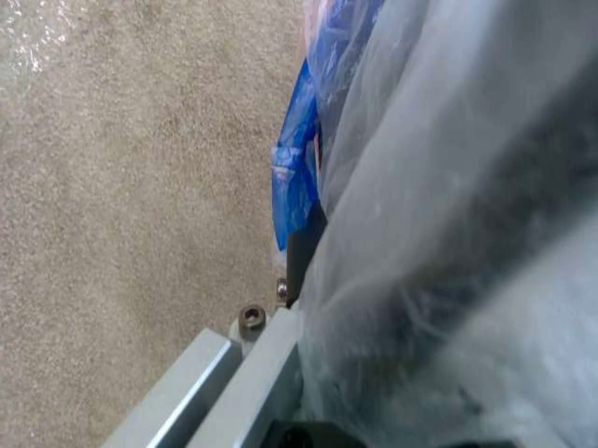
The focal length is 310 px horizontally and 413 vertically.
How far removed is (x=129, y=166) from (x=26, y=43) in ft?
0.36

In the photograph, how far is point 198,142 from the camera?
12.05 inches

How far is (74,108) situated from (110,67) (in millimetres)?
42

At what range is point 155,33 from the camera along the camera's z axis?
29.3cm

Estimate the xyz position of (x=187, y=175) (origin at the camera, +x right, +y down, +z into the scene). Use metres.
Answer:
(-0.110, -0.036, 0.302)

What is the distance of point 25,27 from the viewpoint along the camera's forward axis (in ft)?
0.84

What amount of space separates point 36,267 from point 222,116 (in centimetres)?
19.3

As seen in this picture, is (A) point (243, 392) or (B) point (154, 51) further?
(B) point (154, 51)

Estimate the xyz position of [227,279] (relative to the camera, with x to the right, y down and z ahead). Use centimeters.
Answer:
(-7.3, 4.3, 31.5)

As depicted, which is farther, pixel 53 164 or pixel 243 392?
pixel 53 164

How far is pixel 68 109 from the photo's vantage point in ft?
0.88

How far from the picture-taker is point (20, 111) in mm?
255

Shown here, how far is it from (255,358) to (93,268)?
10.27 inches

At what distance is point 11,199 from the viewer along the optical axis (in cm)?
25.2

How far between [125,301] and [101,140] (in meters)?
0.11

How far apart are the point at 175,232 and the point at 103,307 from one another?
80 mm

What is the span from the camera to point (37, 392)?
257 mm

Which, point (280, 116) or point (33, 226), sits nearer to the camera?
point (33, 226)

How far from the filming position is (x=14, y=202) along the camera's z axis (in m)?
0.25

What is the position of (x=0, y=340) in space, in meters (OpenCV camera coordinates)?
(-0.246, 0.072, 0.249)

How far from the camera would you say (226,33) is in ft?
1.04
